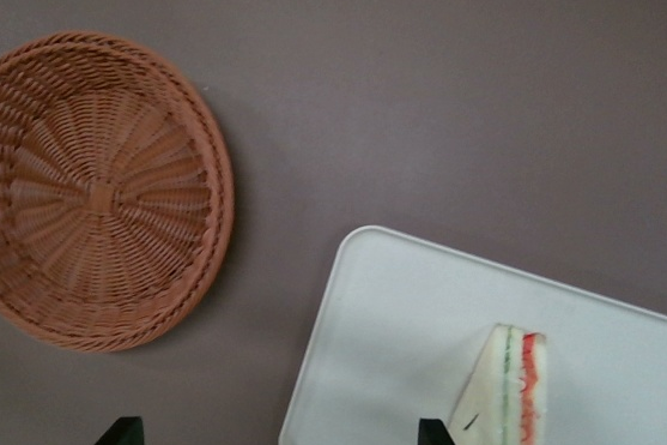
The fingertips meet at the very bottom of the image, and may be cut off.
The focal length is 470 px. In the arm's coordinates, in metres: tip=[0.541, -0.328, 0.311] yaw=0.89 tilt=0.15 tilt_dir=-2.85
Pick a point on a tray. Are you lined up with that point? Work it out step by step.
Tray: at (410, 310)
Going straight down, the gripper lands at: (342, 302)
Gap right in the picture ≈ 0.066 m
Gap up in the picture ≈ -0.008 m
Picture right, in the arm's axes = (cos(yaw), sin(yaw)) = (cos(0.89), sin(0.89)) = (0.629, 0.777)
Picture up, in the arm's axes = (-sin(yaw), cos(yaw)) = (-0.777, 0.629)
Move = gap right × picture right + gap up × picture up = 0.066 × (0.629, 0.777) + (-0.008) × (-0.777, 0.629) = (0.048, 0.046) m
Goal = tip + move = (0.541, -0.328) + (0.048, 0.046) = (0.589, -0.282) m
Distance to move = √(0.048² + 0.046²) = 0.066 m
Lined up (within 0.02 m)? 0.066 ≥ 0.02, so no
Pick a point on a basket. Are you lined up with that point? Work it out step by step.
Basket: at (89, 184)
Going straight down, the gripper lands at: (342, 302)
Gap right in the picture ≈ -0.255 m
Gap up in the picture ≈ 0.121 m
Picture right, in the arm's axes = (cos(yaw), sin(yaw)) = (cos(0.89), sin(0.89)) = (0.629, 0.777)
Picture up, in the arm's axes = (-sin(yaw), cos(yaw)) = (-0.777, 0.629)
Move = gap right × picture right + gap up × picture up = -0.255 × (0.629, 0.777) + 0.121 × (-0.777, 0.629) = (-0.254, -0.122) m
Goal = tip + move = (0.541, -0.328) + (-0.254, -0.122) = (0.287, -0.450) m
Distance to move = √((-0.254)² + (-0.122)²) = 0.282 m
Lined up (within 0.02 m)? 0.282 ≥ 0.02, so no
